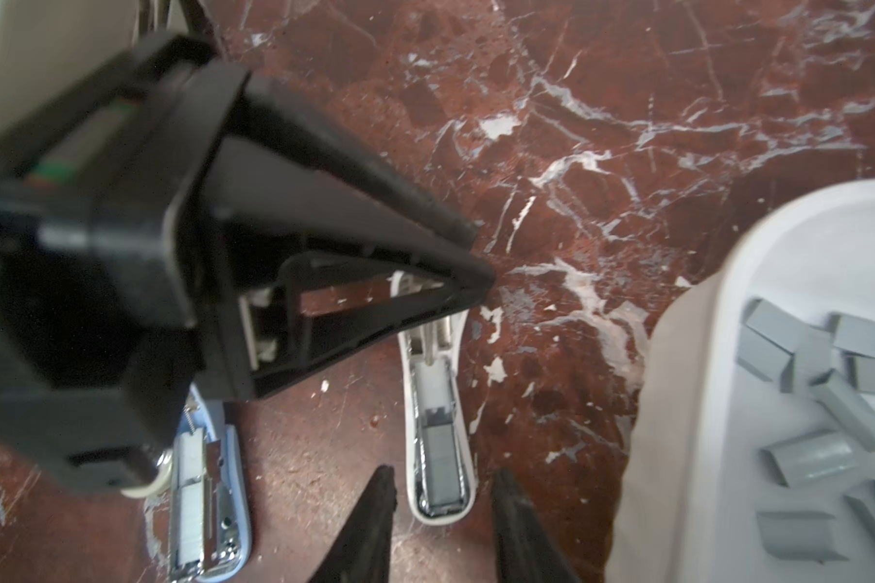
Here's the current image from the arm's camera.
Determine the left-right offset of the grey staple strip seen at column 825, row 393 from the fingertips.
Close to 14.9 cm right.

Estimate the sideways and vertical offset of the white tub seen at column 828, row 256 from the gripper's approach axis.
It's 13.5 cm right and 4.8 cm up.

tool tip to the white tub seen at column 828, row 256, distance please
My estimate: 15.0 cm.

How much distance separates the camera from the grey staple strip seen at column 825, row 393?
Looks like 12.5 cm.

